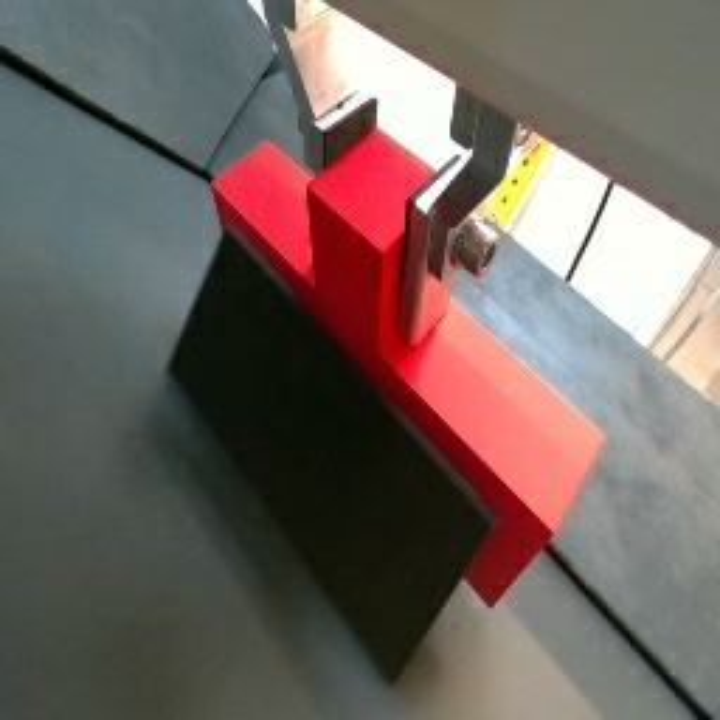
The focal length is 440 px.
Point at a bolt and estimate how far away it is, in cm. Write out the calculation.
Location: (473, 248)
Opposite edges: (454, 236), (492, 255)
Span in pixels = √((492 - 454)² + (255 - 236)²) = 42 px
Actual span ≈ 1.0 cm
Depth = focal length · actual span / span in pixels = 440 · 1.0 / 42 = 10.5 cm
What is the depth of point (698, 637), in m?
0.294
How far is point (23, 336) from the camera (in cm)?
13.3
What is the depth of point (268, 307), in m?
0.151
